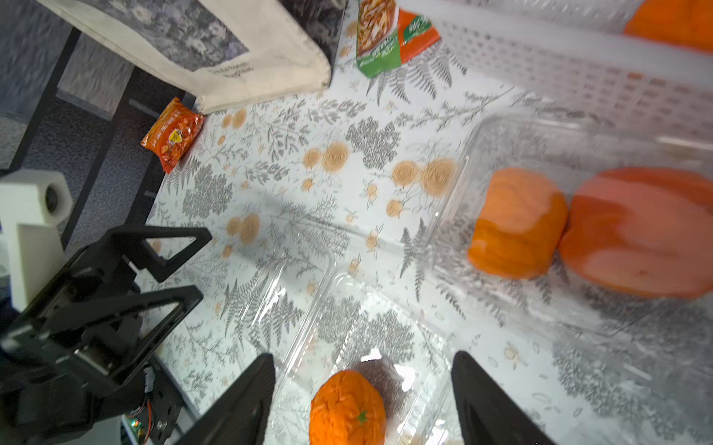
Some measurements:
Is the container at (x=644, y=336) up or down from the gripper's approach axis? Down.
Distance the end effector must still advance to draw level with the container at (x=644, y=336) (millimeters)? 59 millimeters.
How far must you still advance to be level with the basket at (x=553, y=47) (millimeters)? 108 millimeters.
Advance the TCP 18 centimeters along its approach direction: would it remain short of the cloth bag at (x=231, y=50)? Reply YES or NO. YES.
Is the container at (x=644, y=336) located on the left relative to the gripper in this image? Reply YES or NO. NO.
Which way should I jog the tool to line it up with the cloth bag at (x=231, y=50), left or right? Left.
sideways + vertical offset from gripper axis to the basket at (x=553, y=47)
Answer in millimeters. Right 109 millimeters, up 109 millimeters.
